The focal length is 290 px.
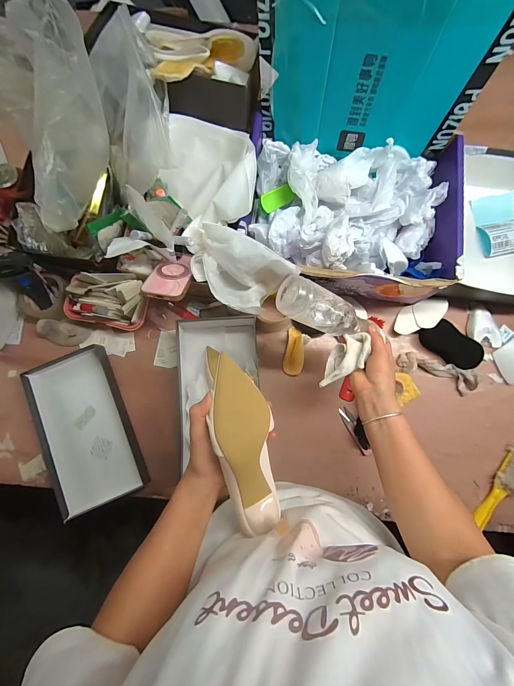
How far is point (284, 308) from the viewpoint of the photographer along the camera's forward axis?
426 mm

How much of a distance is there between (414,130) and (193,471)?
27.25 inches

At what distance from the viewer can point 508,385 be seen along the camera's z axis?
24.62 inches

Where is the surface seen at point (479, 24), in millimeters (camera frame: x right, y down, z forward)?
(297, -425, 390)

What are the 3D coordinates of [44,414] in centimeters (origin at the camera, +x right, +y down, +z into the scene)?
(-43.4, 14.7, 59.7)

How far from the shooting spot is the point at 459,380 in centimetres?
62.3

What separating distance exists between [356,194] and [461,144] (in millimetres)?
202

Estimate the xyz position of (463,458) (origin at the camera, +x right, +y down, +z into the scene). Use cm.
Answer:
(42.9, 23.9, 60.7)

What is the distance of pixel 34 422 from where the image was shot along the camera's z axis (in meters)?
0.581

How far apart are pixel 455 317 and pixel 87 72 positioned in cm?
80.7

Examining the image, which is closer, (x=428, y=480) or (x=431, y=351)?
(x=428, y=480)

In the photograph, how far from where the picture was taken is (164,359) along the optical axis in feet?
2.079

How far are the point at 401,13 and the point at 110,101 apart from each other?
1.501ft

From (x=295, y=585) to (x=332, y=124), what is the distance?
702 millimetres

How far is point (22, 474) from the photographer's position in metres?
0.587

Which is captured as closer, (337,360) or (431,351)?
(337,360)

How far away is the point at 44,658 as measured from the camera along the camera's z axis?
255mm

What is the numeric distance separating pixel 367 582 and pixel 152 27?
88.1 centimetres

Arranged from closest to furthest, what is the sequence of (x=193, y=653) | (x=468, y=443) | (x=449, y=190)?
(x=193, y=653) < (x=449, y=190) < (x=468, y=443)

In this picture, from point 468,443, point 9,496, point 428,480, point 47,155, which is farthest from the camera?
point 9,496

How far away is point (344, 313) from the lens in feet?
1.427

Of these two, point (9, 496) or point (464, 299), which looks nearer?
point (464, 299)

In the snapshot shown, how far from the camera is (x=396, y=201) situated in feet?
1.840
